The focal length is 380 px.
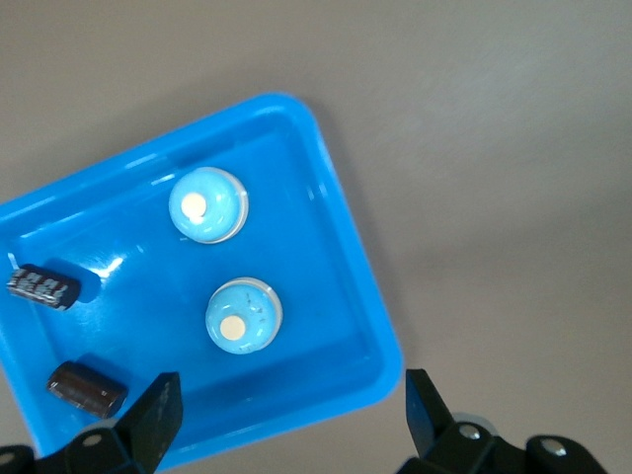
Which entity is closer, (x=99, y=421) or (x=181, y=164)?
(x=181, y=164)

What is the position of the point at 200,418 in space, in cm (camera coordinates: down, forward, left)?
(16.5, 34.9, 10.8)

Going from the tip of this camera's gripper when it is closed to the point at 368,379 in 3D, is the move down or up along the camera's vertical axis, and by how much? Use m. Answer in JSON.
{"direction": "down", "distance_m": 0.057}

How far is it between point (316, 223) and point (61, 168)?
0.788 feet

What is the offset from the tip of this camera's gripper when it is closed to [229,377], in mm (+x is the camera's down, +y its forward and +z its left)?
(68, 185, 70)

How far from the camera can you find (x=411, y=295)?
1.090ft

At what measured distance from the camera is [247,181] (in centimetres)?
33.3

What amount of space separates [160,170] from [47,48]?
153 mm

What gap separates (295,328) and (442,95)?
23.6 cm

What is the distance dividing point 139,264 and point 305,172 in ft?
0.568

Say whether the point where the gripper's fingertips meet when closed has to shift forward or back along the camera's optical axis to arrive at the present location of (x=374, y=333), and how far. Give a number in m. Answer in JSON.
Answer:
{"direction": "forward", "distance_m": 0.141}

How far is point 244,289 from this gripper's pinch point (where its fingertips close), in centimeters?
15.7

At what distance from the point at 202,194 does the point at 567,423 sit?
36.7 cm

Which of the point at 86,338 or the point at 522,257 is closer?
the point at 522,257

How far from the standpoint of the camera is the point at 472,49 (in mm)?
312

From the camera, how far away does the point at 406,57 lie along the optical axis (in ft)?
1.039

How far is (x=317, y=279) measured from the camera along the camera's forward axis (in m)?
0.335

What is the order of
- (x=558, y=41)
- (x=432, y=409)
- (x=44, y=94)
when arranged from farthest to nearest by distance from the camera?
(x=44, y=94) → (x=558, y=41) → (x=432, y=409)

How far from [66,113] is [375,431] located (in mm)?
402

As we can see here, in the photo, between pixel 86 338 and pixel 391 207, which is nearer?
pixel 391 207

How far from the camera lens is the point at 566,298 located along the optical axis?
323mm

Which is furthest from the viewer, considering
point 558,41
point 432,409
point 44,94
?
point 44,94

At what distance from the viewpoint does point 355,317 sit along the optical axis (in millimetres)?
333

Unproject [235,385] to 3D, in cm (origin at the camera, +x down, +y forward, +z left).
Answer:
(13.5, 34.9, 7.6)

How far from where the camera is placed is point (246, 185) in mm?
334

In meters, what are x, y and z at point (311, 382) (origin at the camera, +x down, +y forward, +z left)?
(0.128, 0.338, 0.006)

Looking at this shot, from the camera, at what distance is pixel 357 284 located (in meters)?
0.303
